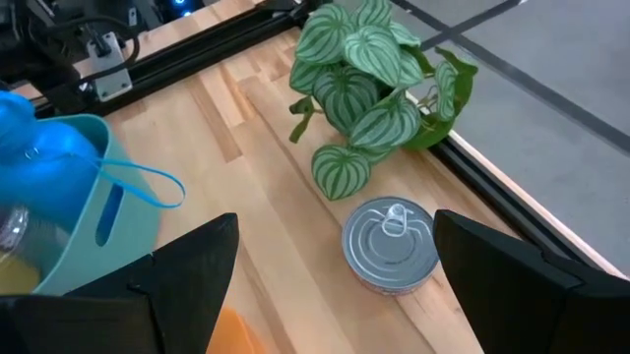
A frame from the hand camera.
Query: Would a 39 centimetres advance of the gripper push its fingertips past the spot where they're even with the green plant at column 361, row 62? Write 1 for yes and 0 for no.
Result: 1
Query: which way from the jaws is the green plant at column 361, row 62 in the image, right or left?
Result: right
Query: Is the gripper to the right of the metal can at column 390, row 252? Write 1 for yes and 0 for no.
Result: 0
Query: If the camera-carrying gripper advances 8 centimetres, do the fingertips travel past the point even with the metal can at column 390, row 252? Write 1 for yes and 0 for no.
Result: 0
